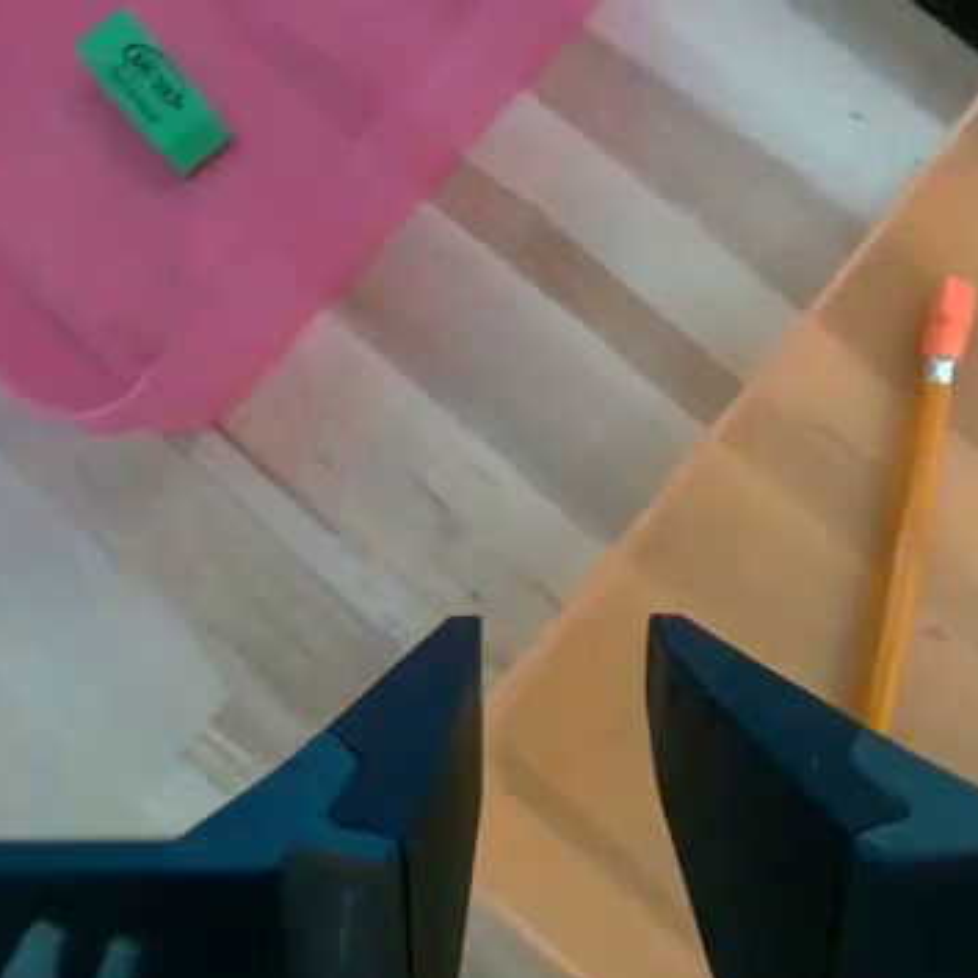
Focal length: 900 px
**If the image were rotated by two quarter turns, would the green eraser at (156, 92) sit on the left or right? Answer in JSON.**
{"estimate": "right"}

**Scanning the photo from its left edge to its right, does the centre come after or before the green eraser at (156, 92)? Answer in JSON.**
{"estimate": "after"}

